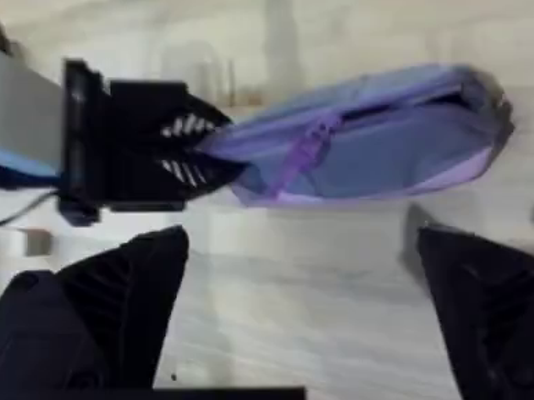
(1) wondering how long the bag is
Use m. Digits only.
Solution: 0.183
